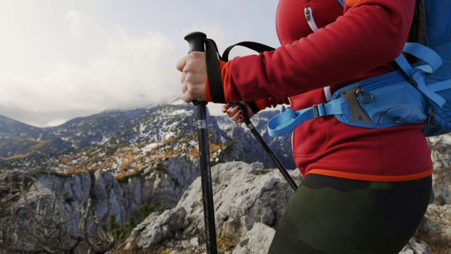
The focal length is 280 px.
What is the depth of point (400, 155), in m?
0.46
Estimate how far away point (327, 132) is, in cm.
50.7
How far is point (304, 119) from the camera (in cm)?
53.8
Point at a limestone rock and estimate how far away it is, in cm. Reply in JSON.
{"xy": [232, 202], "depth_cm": 169.5}
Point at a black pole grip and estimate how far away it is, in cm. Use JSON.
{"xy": [196, 47], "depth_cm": 58.4}
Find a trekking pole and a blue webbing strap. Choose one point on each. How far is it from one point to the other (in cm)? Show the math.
Trekking pole: at (266, 146), depth ≈ 96.2 cm
Blue webbing strap: at (301, 116), depth ≈ 53.3 cm
Offset in the image plane ≈ 8.7 cm
Depth offset = 96.2 − 53.3 = 42.9 cm
Total distance = √(offset in the image plane² + depth offset²) = √(8.7² + 42.9²) = 43.8 cm
